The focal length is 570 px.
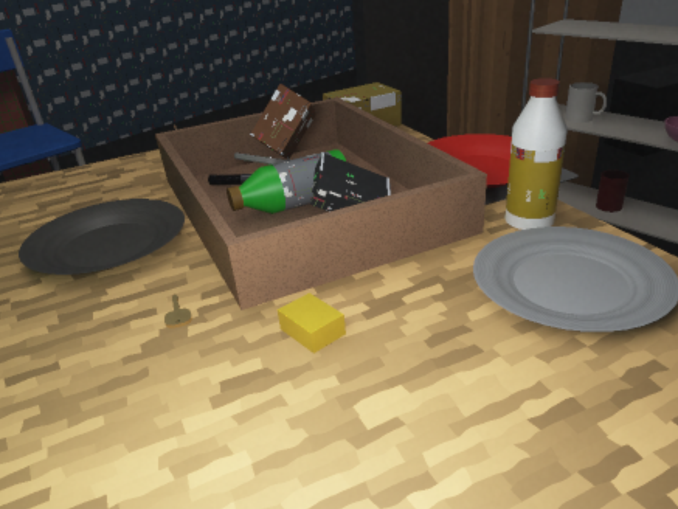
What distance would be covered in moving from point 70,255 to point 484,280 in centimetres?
49.4

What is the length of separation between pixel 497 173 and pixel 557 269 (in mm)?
260

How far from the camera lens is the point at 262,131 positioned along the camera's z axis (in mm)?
746

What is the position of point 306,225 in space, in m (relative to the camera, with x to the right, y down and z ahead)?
(-0.032, -0.028, 0.571)

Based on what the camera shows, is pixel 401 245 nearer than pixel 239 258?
No

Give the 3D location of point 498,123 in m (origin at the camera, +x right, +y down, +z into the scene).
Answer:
(0.583, -0.477, 2.090)

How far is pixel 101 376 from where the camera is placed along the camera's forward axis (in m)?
0.510

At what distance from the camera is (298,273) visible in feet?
1.941

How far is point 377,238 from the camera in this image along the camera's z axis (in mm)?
615

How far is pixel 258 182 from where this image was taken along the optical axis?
28.68 inches

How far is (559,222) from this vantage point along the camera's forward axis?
0.686 meters

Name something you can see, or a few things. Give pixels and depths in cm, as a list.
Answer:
- plate (101, 236): 74.4 cm
- box (345, 183): 68.9 cm
- bottle (536, 159): 63.2 cm
- block (312, 322): 51.4 cm

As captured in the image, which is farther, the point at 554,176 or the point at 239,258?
the point at 554,176

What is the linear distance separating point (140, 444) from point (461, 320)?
29.9cm

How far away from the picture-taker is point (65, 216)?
770 millimetres

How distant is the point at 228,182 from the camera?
0.842 m

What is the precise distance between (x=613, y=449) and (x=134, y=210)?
0.645 m

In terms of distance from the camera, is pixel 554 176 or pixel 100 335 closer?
pixel 100 335
